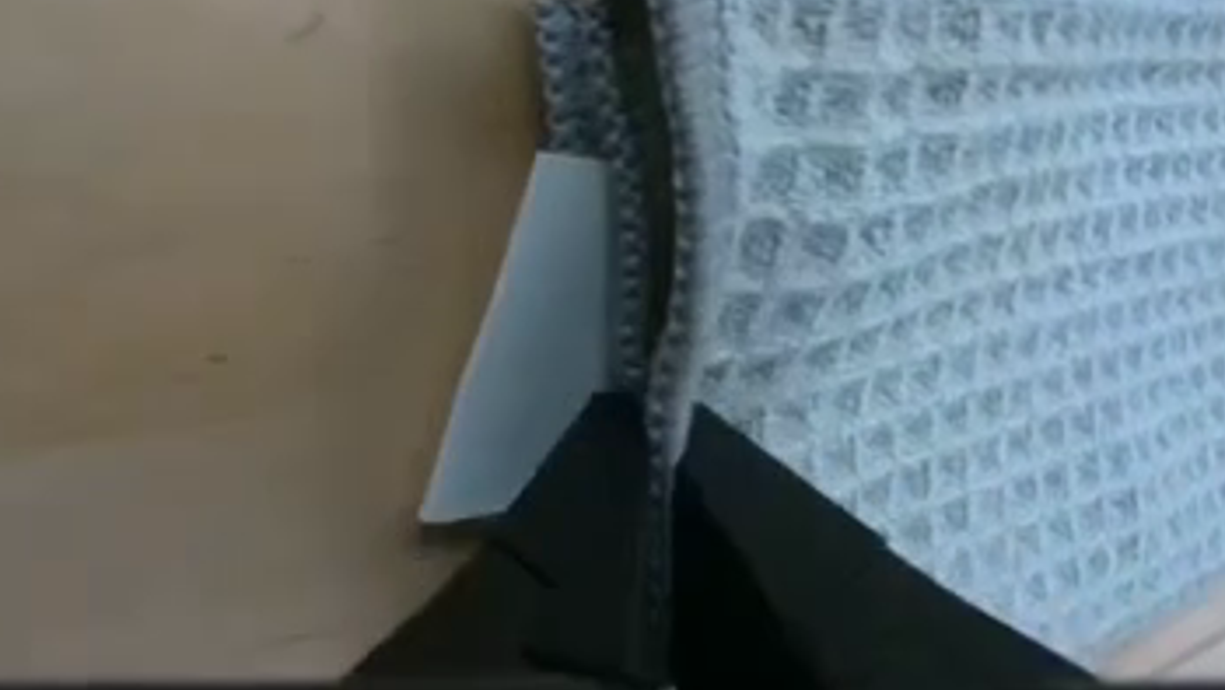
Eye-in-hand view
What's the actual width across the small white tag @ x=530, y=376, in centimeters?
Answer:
1.3 cm
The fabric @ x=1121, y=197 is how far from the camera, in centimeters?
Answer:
15.5 cm
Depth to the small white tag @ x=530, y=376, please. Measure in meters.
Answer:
0.108 m
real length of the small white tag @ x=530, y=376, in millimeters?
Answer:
36 mm
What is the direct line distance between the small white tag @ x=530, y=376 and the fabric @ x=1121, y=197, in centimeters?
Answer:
9.6 cm
